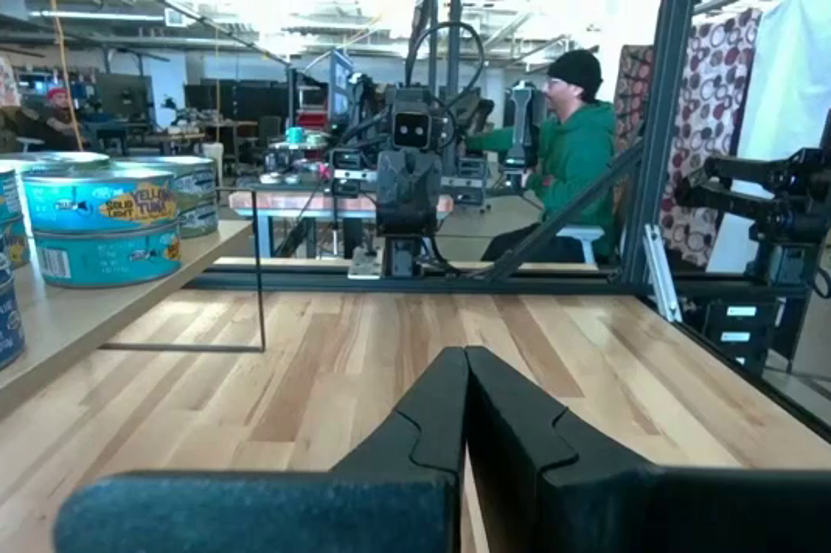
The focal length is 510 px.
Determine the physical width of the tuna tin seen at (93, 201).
About 37 mm
